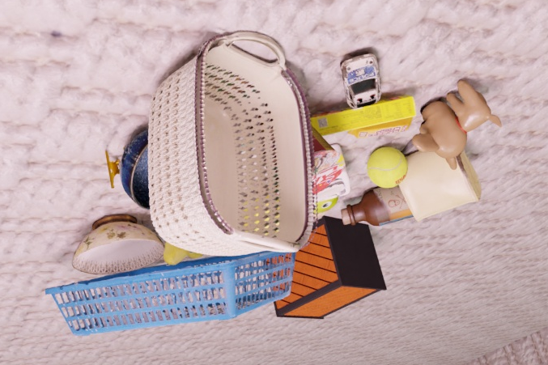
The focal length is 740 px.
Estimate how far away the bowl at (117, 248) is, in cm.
119.8
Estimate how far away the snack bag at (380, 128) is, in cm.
110.7
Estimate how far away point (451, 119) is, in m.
1.020
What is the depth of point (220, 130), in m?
0.781
